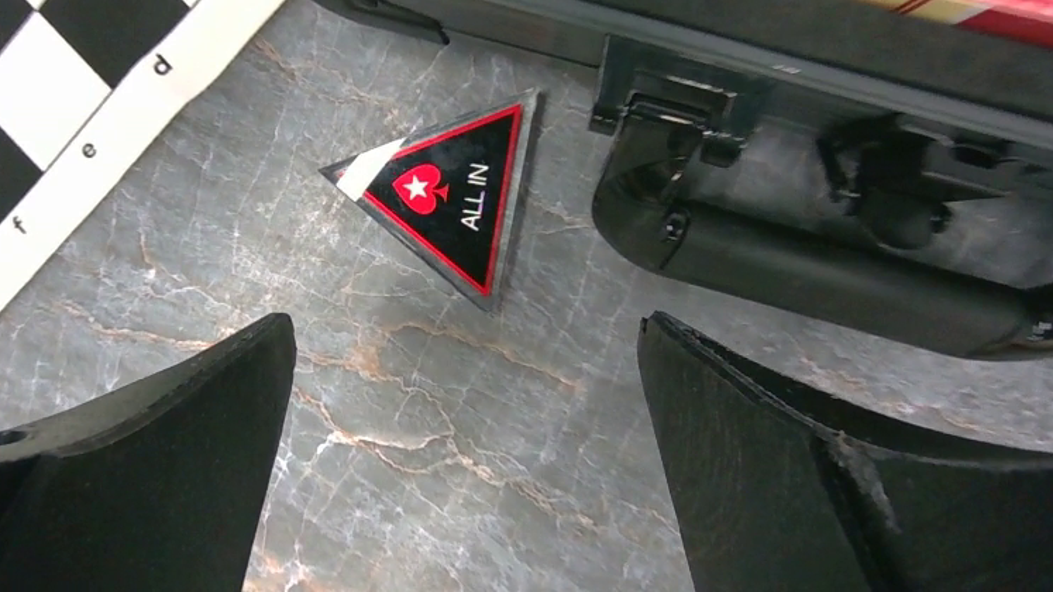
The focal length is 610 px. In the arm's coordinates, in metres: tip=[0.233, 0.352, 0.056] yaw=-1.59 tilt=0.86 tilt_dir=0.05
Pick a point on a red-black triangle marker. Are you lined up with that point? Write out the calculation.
Red-black triangle marker: at (436, 183)
Where the gripper would land, going straight down: (477, 305)
Offset right in the picture ≈ -0.012 m
Offset up in the picture ≈ 0.038 m
Picture right, in the arm's axes = (cos(yaw), sin(yaw)) = (cos(-1.59), sin(-1.59)) = (-0.019, -1.000)
Picture up, in the arm's axes = (-sin(yaw), cos(yaw)) = (1.000, -0.019)
Move = offset right × picture right + offset up × picture up = -0.012 × (-0.019, -1.000) + 0.038 × (1.000, -0.019) = (0.038, 0.011) m
Goal = tip + move = (0.233, 0.352) + (0.038, 0.011) = (0.271, 0.363) m
Distance to move = √(0.038² + 0.011²) = 0.040 m
Lined up (within 0.02 m)? 0.040 ≥ 0.02, so no
